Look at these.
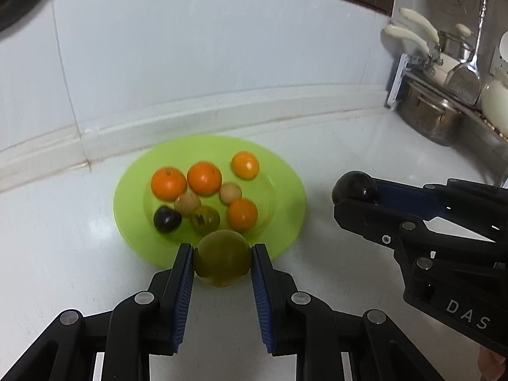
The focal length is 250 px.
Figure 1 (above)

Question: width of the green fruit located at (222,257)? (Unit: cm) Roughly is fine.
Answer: 3 cm.

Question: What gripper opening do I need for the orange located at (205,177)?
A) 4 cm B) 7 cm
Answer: A

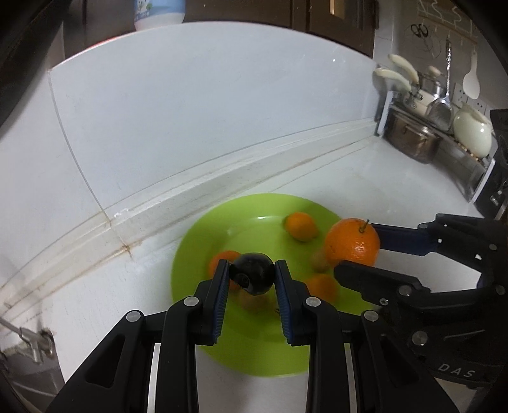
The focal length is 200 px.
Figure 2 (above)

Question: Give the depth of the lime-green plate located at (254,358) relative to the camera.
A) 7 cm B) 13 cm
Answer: B

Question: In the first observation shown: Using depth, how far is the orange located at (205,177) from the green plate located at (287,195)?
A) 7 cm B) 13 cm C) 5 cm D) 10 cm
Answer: D

